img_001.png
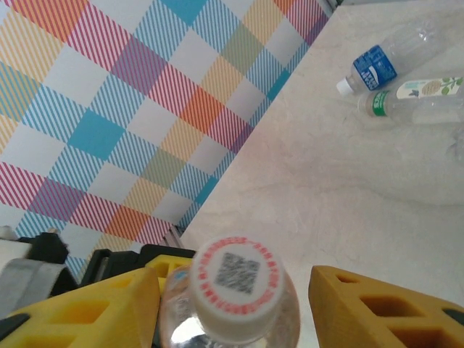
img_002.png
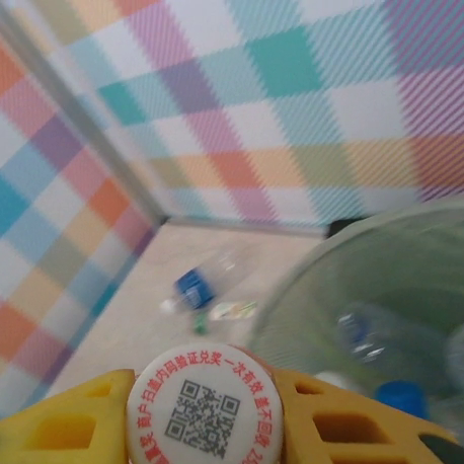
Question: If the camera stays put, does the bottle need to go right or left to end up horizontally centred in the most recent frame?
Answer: Left.

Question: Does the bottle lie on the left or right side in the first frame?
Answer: Right.

